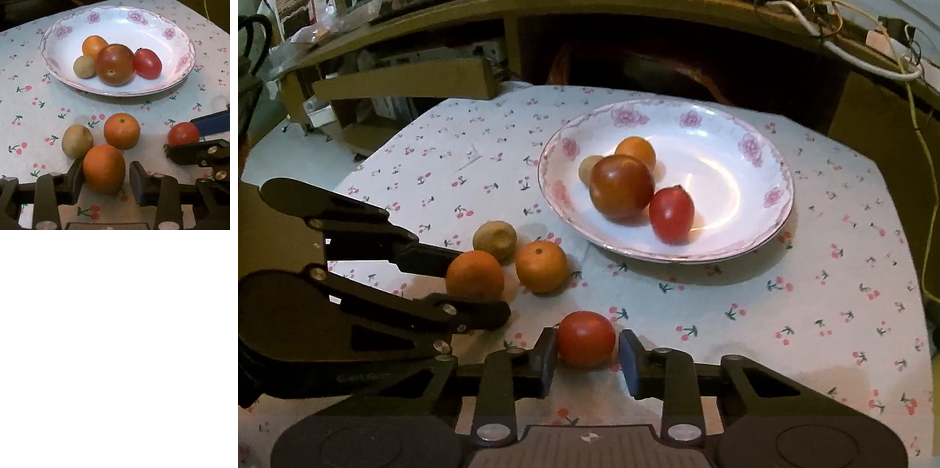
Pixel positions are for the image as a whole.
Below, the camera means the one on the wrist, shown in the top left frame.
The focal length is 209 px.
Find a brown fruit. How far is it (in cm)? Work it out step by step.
Position in the image: (77, 142)
Opposite edges: (66, 155), (87, 128)
Size in the image = sqrt((87 - 66)**2 + (155 - 128)**2) = 34 px
True size ~ 2.9 cm
Depth = focal length * true size / size in the image = 209 * 2.9 / 34 = 17.8 cm
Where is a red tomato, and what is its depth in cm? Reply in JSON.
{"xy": [184, 134], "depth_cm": 16.5}
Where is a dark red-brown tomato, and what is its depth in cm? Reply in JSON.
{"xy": [114, 64], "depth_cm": 19.8}
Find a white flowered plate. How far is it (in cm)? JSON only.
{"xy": [116, 10], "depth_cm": 28.7}
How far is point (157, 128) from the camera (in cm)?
20.0
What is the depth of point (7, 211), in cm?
6.5
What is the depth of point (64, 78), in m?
0.21
